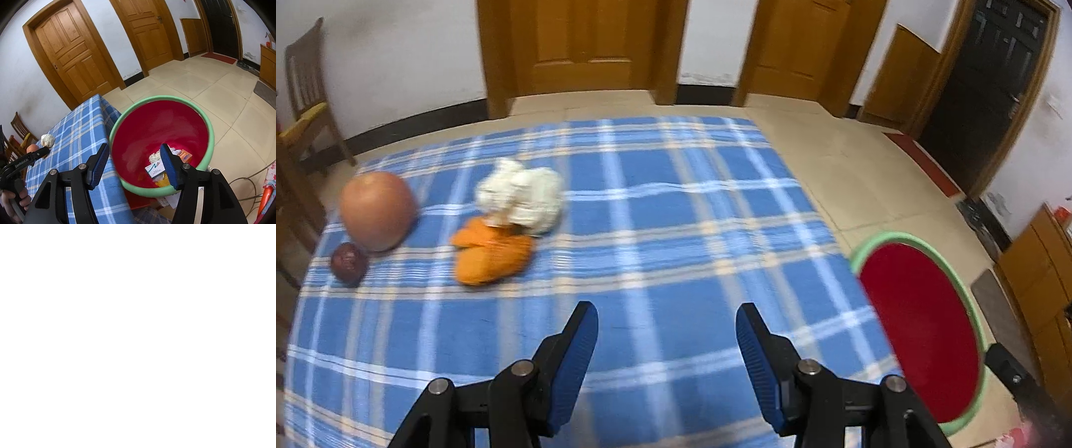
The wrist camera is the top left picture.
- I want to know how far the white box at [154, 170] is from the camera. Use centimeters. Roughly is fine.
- 33 centimeters
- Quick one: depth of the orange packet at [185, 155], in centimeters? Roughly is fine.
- 34 centimeters
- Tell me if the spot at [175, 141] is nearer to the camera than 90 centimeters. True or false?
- True
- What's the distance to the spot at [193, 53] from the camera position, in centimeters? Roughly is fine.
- 174 centimeters
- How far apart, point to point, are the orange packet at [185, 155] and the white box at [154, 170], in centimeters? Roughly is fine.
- 12 centimeters
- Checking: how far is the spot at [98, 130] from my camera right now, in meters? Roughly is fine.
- 0.26 meters
